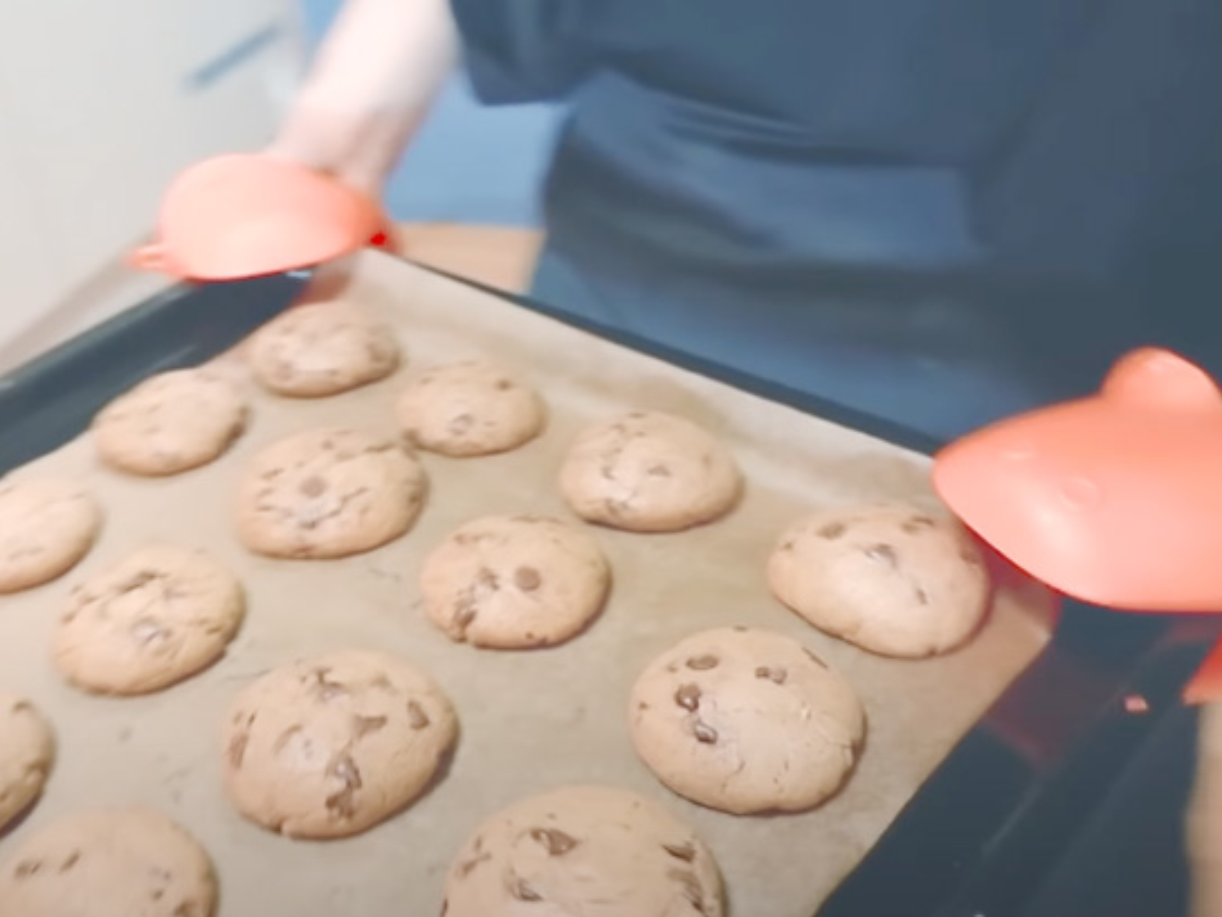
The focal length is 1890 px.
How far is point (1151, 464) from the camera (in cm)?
52.5
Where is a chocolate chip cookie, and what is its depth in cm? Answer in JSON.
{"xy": [335, 742], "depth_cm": 58.4}
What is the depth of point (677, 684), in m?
0.591
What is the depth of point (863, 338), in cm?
67.3
